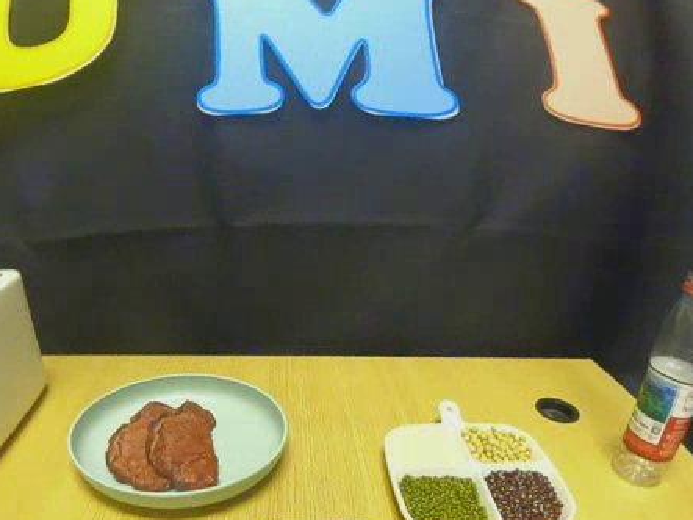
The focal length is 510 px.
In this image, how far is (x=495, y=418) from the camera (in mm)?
511

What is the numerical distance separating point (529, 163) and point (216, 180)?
450mm

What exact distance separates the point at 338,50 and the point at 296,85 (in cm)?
8.9

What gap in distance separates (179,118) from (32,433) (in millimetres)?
510

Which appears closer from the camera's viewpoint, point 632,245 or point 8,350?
point 8,350

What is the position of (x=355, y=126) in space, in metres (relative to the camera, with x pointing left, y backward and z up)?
(-0.022, -0.685, 0.214)

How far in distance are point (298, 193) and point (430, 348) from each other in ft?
1.039

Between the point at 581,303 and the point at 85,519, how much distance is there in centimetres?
74.1

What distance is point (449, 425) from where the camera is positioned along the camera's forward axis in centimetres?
47.4

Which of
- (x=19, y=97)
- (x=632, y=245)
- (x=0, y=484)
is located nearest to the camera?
(x=0, y=484)

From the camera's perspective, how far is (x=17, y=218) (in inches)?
25.37

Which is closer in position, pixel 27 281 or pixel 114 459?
pixel 114 459

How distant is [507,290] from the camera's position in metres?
0.726

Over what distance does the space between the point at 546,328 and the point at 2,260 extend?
0.853 meters

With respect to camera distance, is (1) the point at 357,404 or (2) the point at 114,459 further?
(1) the point at 357,404

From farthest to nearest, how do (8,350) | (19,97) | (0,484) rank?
(19,97)
(8,350)
(0,484)

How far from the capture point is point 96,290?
688 millimetres

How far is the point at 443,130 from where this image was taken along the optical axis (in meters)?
0.690

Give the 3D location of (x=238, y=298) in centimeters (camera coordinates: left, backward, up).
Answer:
(15.6, -71.4, -6.2)

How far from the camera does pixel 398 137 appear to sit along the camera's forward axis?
68.9 cm

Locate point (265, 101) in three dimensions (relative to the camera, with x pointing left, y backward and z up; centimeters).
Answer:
(9.8, -67.1, 25.8)

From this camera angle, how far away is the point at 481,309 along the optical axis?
0.728 meters

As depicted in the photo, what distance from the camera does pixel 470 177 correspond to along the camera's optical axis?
70.0cm
